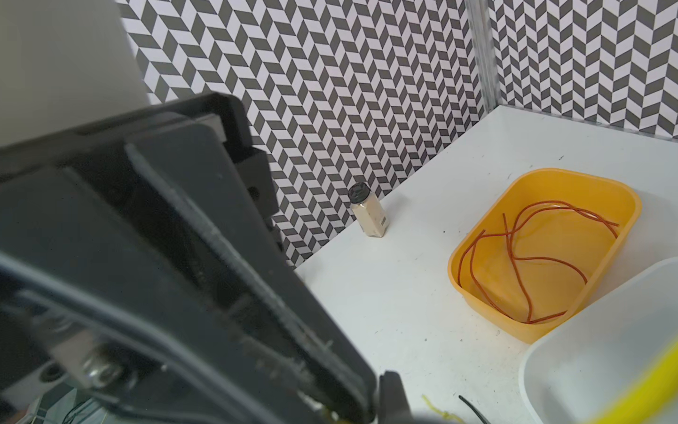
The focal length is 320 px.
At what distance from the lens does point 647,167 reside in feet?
1.559

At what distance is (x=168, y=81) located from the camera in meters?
0.543

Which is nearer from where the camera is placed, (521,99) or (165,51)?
(165,51)

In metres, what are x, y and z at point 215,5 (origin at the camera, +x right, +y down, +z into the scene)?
(-0.199, -0.316, 0.526)

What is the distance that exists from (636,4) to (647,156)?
22.1 centimetres

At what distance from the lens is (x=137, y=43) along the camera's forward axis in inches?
20.02

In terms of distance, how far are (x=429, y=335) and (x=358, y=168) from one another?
15.36 inches

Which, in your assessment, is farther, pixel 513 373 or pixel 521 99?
pixel 521 99

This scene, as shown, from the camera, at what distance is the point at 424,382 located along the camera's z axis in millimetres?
423

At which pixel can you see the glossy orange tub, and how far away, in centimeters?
(585, 181), 44.4 centimeters

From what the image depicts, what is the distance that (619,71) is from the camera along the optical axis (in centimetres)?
51.8

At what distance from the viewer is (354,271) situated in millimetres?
644

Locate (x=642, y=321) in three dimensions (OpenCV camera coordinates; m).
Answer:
(0.353, 0.119, 0.341)

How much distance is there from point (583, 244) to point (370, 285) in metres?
0.347

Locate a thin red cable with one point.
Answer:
(536, 257)

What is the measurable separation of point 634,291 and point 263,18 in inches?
25.58

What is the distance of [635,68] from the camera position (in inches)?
19.43

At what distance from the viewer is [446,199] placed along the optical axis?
66.5 centimetres

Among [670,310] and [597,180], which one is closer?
[670,310]
